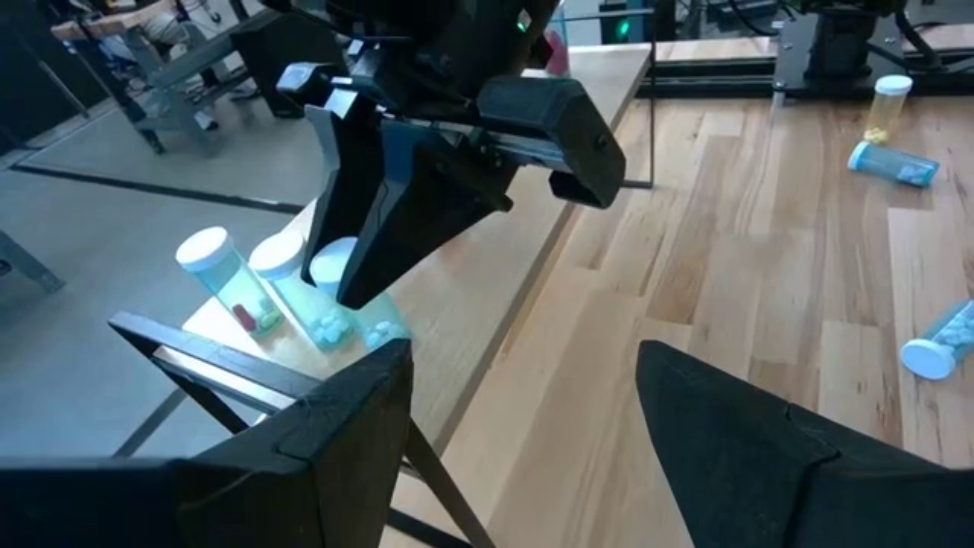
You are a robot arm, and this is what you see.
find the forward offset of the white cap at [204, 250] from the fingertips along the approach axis 136 millimetres
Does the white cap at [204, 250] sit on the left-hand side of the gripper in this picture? yes
